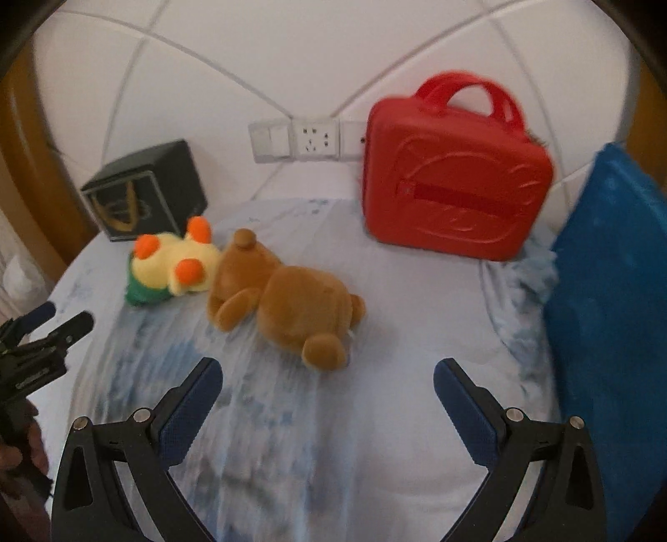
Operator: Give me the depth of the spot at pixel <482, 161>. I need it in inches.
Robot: 10.1 inches.
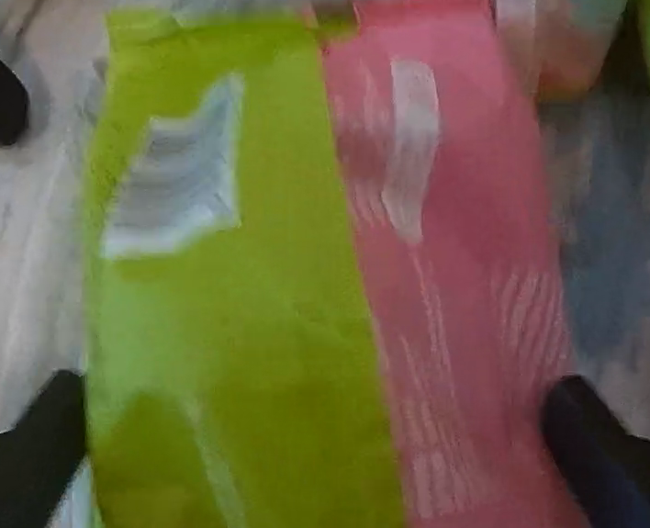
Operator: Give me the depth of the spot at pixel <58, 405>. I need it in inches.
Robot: 3.8 inches.
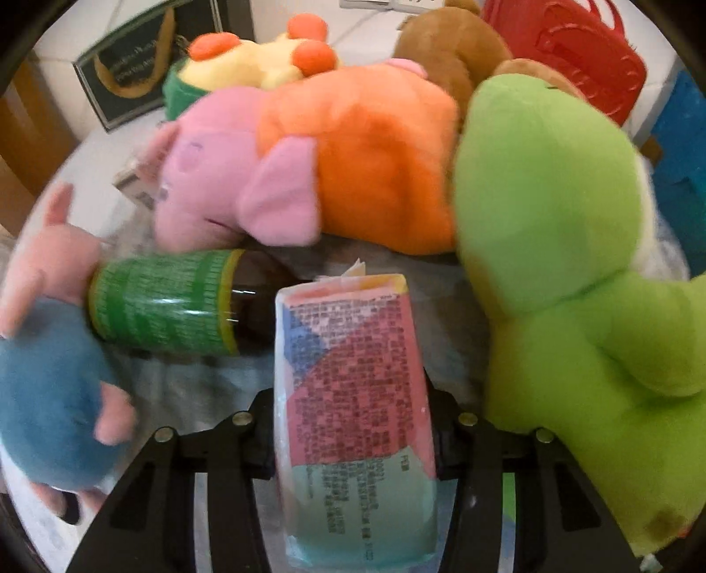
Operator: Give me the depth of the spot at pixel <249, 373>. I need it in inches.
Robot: 5.2 inches.
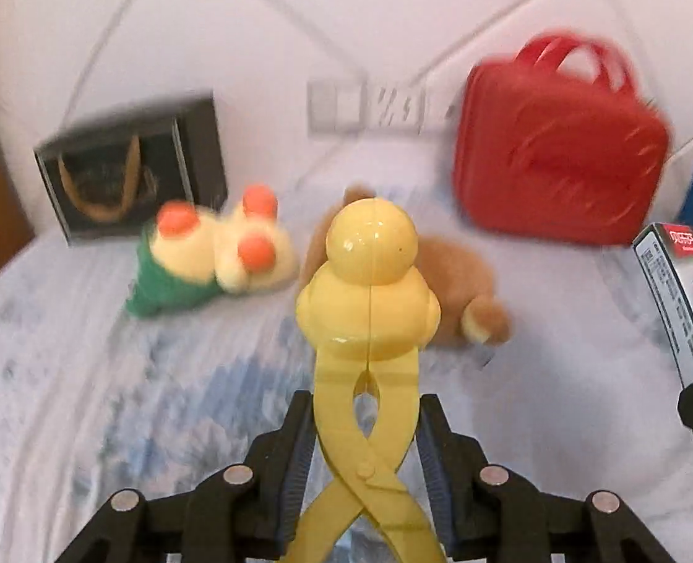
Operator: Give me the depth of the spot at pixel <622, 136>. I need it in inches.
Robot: 13.2 inches.
